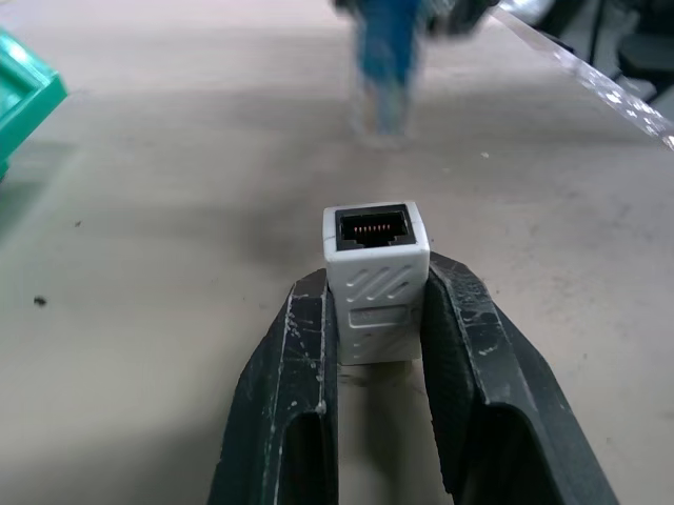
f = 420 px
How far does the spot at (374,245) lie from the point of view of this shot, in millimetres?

approximately 88 mm

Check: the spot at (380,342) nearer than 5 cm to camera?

no

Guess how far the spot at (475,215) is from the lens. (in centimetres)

approximately 13.0 cm

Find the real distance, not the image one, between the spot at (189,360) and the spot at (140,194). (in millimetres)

approximately 69 mm

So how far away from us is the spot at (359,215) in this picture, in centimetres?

approximately 8.7 cm

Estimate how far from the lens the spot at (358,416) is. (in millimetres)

approximately 86 mm

